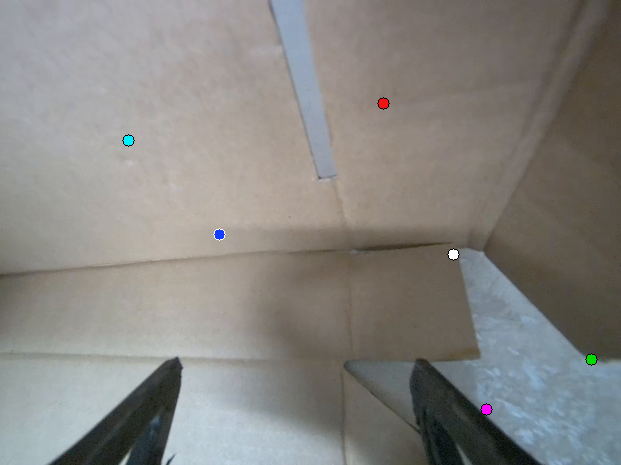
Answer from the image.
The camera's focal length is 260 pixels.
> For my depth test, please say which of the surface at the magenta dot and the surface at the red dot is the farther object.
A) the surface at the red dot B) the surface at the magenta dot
B)
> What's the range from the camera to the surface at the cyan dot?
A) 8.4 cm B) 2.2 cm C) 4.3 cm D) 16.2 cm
A)
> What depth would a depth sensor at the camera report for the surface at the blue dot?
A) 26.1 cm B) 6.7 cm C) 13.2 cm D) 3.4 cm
C)
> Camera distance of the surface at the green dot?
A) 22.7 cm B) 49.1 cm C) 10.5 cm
C)
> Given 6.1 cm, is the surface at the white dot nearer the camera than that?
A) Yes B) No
B)
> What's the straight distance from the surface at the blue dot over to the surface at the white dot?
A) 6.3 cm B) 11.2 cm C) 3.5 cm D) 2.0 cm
B)
